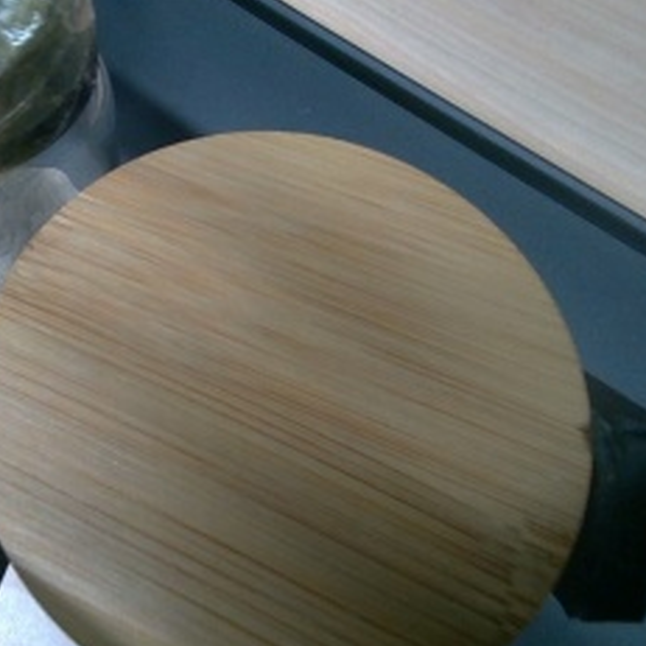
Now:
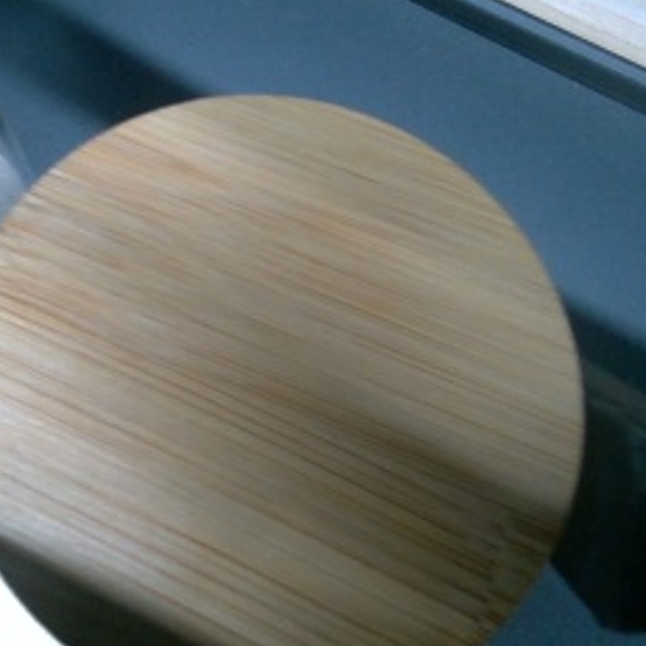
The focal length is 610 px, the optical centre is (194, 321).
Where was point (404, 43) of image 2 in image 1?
[425, 159]
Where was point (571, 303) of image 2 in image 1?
hidden
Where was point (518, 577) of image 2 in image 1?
on the gripper
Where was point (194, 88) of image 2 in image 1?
hidden
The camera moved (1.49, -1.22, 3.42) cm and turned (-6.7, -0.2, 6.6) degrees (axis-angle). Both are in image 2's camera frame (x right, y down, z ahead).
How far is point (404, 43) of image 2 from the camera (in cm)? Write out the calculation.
Match in image 1: (425, 159)
Lens distortion: small
Corrected for the turn = (425, 159) rotated by (6.7, 0.2, -6.6) degrees = (412, 52)
Shift in y = 52 - 43 = 9 px, too small to triangulate
Depth by eye: about 18.2 cm
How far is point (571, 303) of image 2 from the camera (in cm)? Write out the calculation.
Match in image 1: hidden, so can't triangulate
Depth by eye: about 15.8 cm
